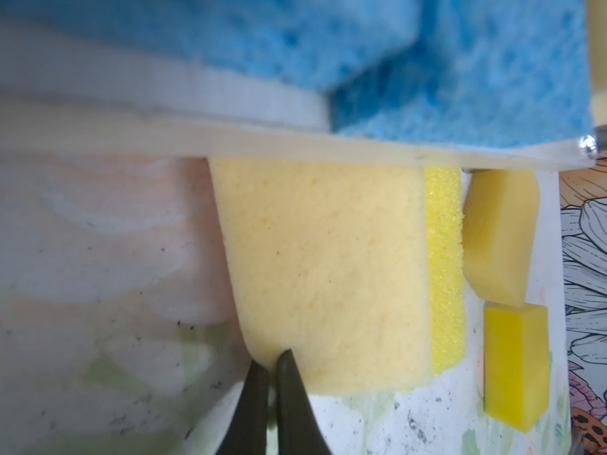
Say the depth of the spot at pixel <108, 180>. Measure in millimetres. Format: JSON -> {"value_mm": 70}
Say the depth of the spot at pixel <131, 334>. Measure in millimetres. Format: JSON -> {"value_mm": 75}
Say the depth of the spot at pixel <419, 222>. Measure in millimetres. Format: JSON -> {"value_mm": 99}
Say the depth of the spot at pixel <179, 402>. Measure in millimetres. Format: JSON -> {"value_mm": 84}
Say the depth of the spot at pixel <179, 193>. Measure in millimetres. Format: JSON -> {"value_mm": 83}
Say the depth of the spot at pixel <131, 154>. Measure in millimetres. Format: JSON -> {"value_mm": 74}
